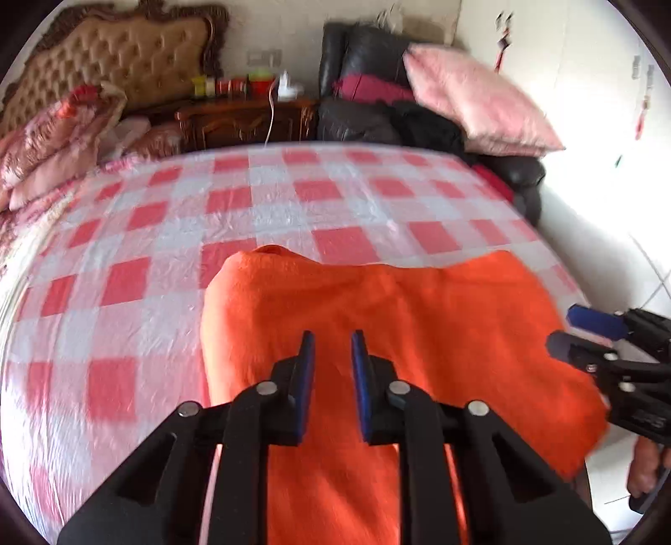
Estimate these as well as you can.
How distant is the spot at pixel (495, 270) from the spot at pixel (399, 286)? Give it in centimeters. 10
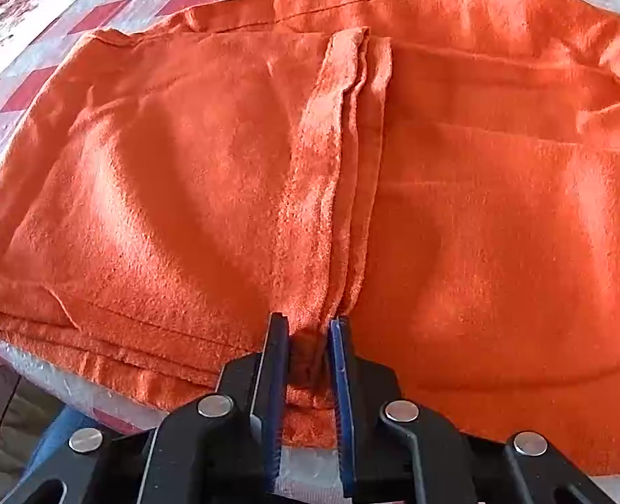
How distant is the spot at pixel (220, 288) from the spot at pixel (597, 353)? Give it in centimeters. 13
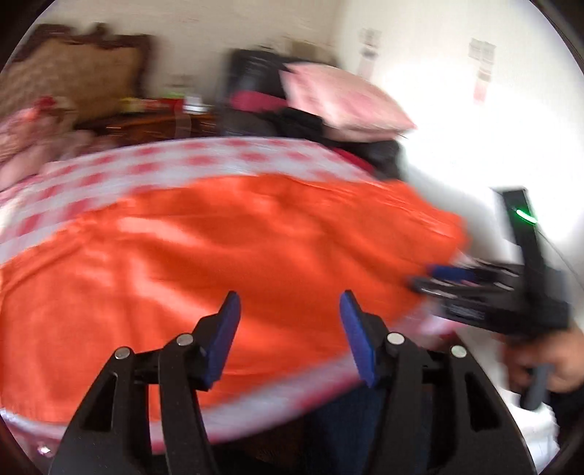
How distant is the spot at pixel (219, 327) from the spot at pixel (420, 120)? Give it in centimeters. 126
